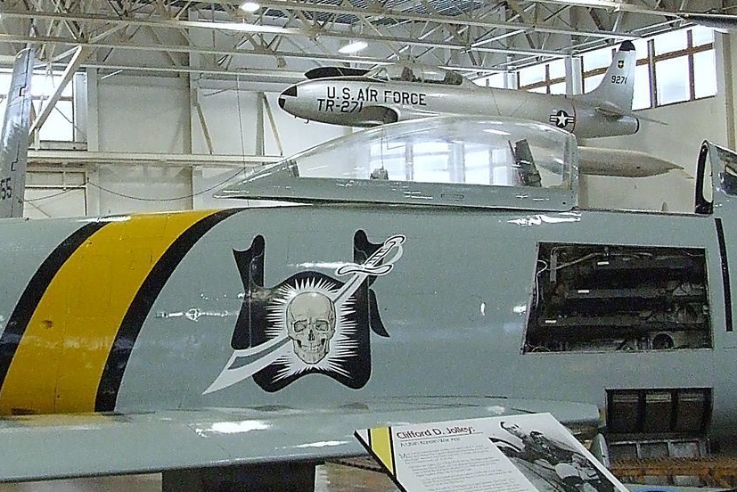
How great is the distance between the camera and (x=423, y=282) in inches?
237

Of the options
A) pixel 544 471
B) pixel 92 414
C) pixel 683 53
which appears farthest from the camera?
pixel 683 53

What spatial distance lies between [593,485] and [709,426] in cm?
255

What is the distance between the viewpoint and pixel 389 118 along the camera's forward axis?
21560mm

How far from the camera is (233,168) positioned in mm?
31548

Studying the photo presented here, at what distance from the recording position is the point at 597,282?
6212 mm

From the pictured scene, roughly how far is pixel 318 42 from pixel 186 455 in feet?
92.4

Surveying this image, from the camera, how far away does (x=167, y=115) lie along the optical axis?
102ft

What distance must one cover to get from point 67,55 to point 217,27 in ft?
28.3

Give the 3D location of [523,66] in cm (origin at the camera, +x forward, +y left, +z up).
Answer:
(3245, -427, 504)

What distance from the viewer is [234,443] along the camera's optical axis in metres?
4.72

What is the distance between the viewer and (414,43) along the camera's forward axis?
27.5m

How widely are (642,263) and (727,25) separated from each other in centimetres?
1054

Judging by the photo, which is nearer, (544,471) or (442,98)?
(544,471)

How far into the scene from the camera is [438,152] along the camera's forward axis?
249 inches

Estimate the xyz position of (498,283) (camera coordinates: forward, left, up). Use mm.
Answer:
(6057, -669, -198)

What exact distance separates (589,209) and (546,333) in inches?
33.2

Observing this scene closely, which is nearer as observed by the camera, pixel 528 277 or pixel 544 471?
pixel 544 471

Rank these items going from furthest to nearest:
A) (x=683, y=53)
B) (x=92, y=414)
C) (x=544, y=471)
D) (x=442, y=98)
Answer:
(x=683, y=53)
(x=442, y=98)
(x=92, y=414)
(x=544, y=471)

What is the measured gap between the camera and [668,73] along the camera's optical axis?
2892 cm

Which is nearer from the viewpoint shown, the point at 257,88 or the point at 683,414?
the point at 683,414

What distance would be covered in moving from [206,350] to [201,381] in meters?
0.17

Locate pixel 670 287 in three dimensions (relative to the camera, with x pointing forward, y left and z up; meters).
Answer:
(6.24, -1.58, -0.22)
